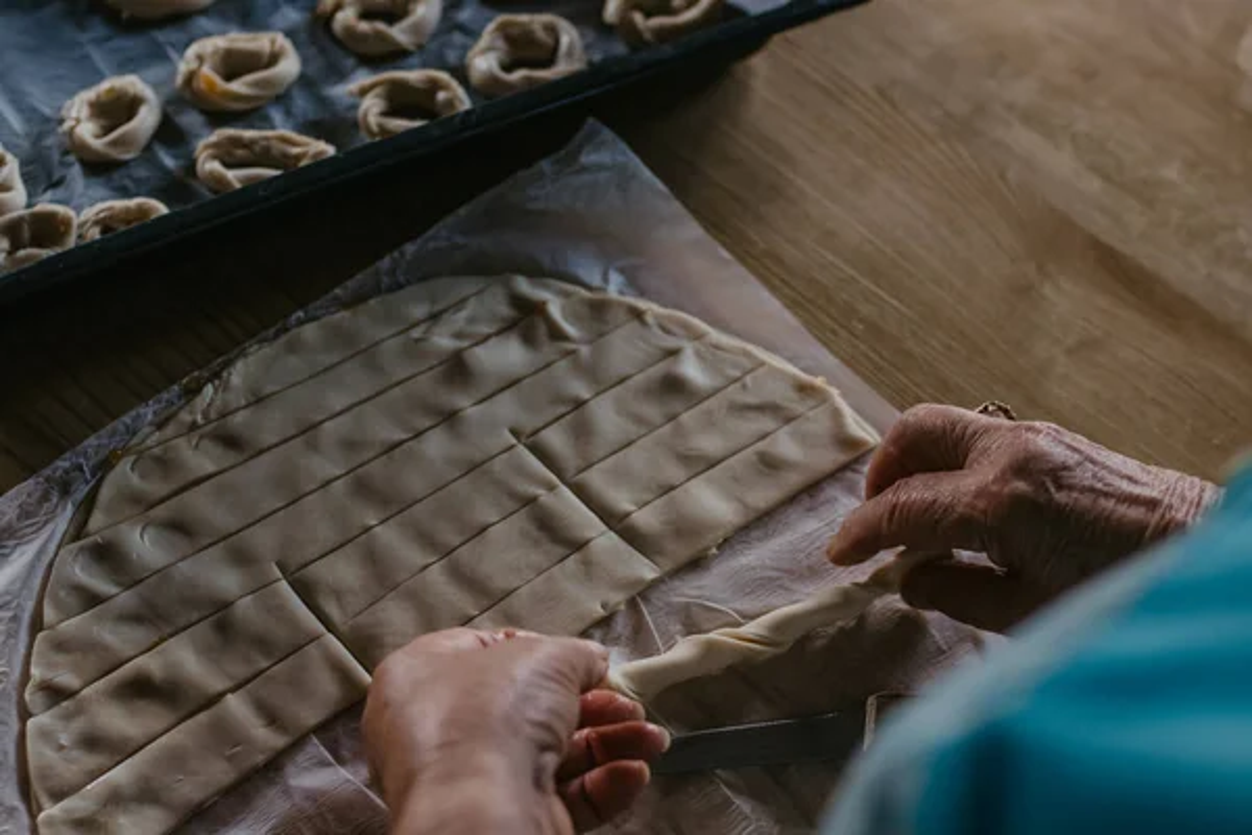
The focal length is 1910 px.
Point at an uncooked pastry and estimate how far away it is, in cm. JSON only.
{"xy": [756, 633], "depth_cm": 70.8}
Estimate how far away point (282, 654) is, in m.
0.698
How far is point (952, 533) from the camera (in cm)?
65.8
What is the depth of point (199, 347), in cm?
79.7
